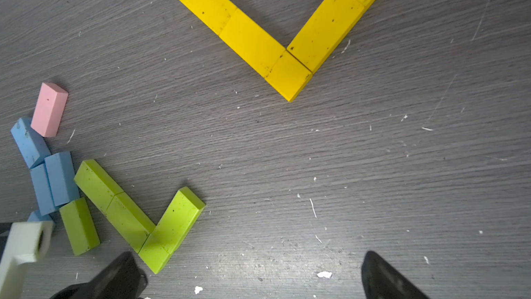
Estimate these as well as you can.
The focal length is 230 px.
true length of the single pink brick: 6.6 cm
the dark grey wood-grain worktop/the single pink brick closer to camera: the dark grey wood-grain worktop
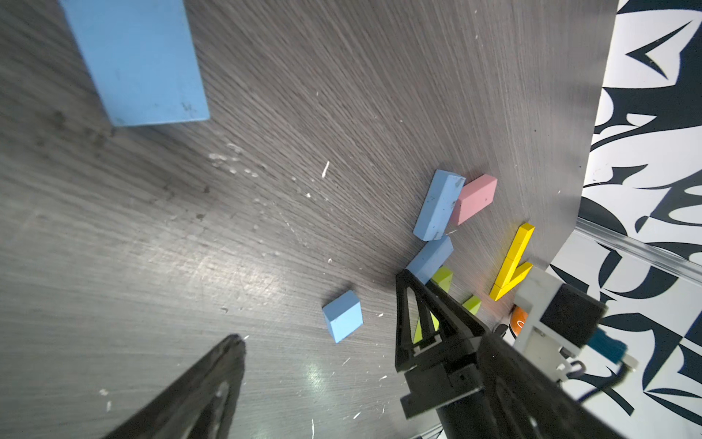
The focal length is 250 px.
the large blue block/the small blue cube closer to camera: the large blue block
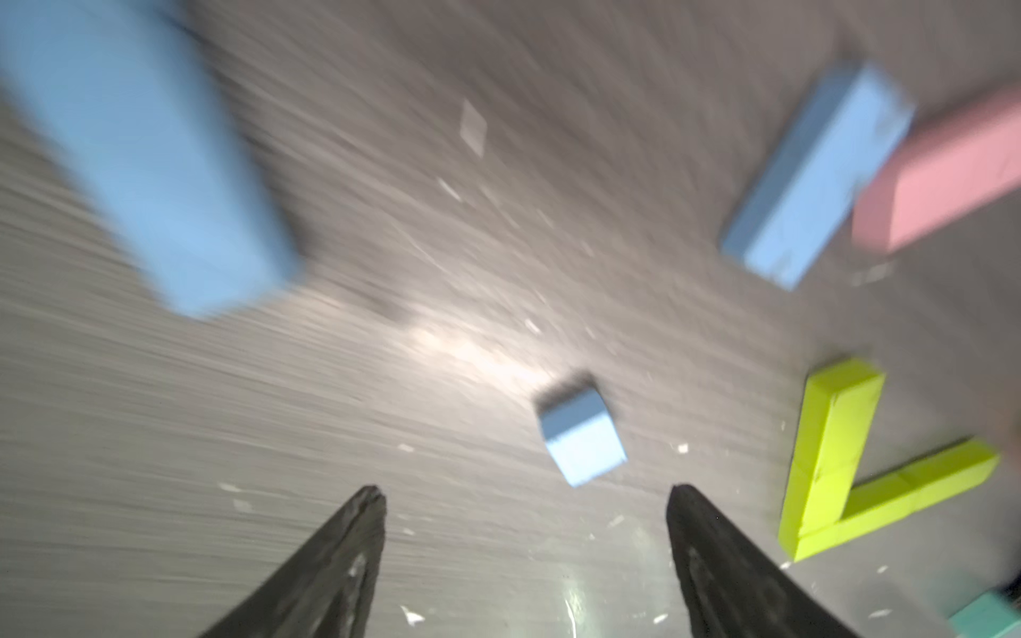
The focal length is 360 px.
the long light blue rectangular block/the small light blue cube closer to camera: the long light blue rectangular block
